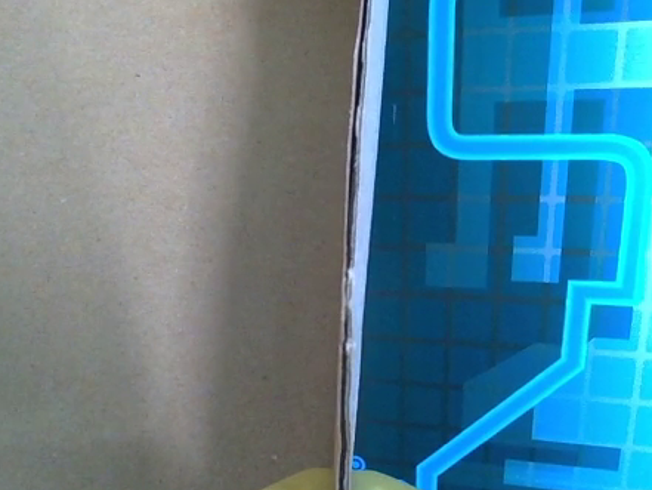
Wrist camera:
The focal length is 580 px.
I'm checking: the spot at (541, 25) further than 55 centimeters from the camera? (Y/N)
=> N
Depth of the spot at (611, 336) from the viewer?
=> 41.5 centimeters
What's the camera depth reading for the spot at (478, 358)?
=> 44.4 centimeters
